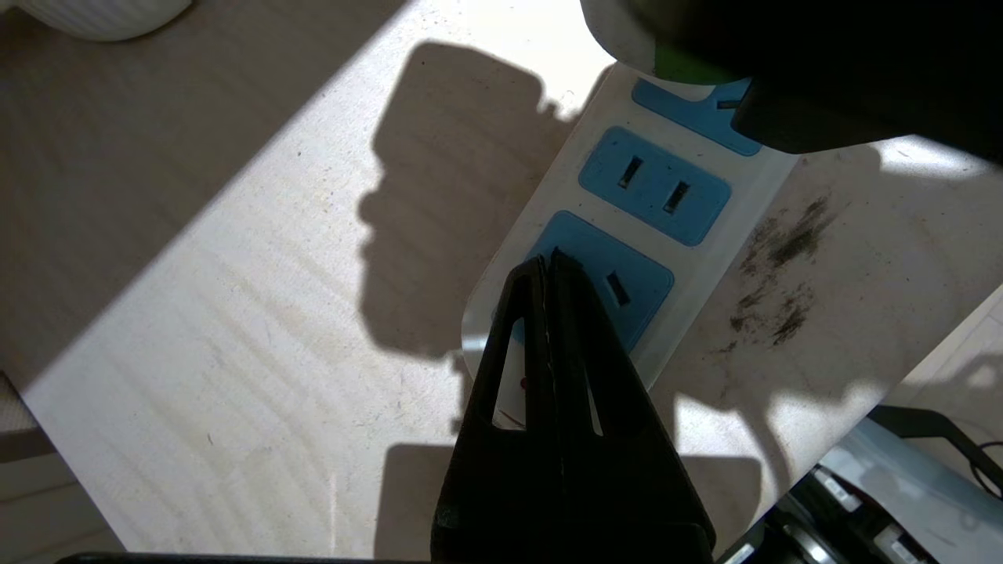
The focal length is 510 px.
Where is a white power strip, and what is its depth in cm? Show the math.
Location: (698, 259)
Edge pixels: (539, 184), (713, 288)
Apparent size = √((713 − 539)² + (288 − 184)²) = 203 px
Physical size ≈ 5.1 cm
Depth = focal length × physical size / apparent size = 510 × 5.1 / 203 = 12.8 cm
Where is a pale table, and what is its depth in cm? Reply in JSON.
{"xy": [235, 328], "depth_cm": 18.3}
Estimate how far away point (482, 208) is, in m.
0.173
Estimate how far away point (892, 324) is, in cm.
14.5
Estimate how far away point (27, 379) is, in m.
0.193
